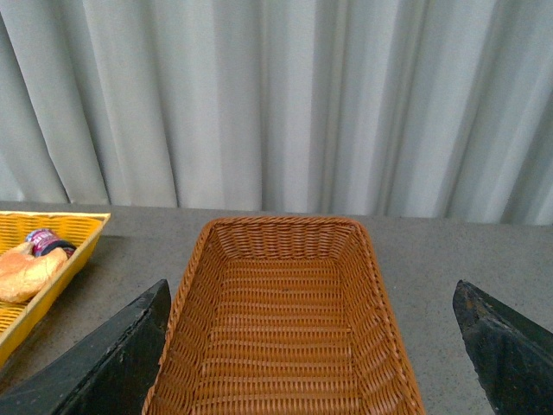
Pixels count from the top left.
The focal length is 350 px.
So is point x=309, y=322 further from the camera than 80 centimeters, would you say? Write 1 for yes and 0 for no. -> 0
Does point x=95, y=360 lie farther from the camera than point x=168, y=387? Write 1 for yes and 0 for no. -> 0
Which one is more in the foreground, point x=15, y=251 or point x=98, y=194? -> Point x=15, y=251.
Find the depth of point x=227, y=28. A rough figure will do. -> Depth: 52 centimeters.
Depth to point x=136, y=254, please. A rough figure will do. -> The depth is 57 centimeters.
What's the length of the vector from point x=168, y=387 to point x=227, y=28? A rough figure will do. -> approx 49 centimeters
how far between point x=15, y=251 and point x=98, y=194
A rough figure will do. -> It's about 24 centimeters.
Between point x=309, y=322 and point x=136, y=254, what's the distance? A rough figure will do. -> Looks like 31 centimeters.
